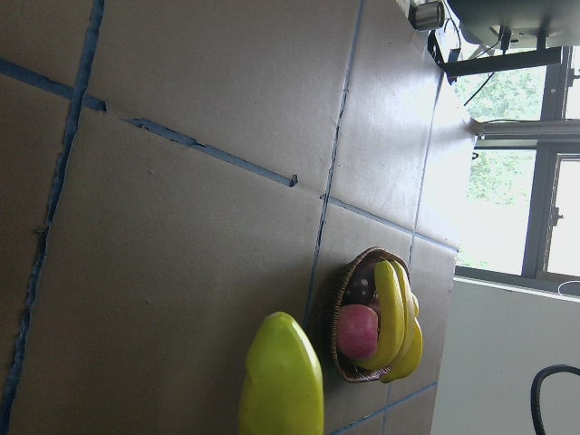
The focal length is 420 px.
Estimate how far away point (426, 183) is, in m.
1.00
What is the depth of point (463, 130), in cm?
120.9
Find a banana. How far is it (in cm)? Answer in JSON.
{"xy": [391, 334], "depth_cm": 64.7}
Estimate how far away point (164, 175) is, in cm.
40.8
